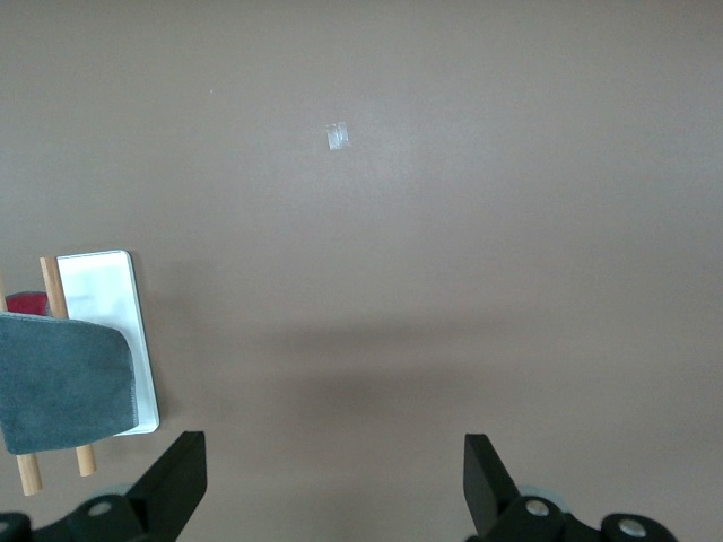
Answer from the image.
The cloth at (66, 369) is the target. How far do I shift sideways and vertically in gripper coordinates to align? 30.6 centimeters left and 6.3 centimeters down.
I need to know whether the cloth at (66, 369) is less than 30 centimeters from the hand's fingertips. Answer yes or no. No.
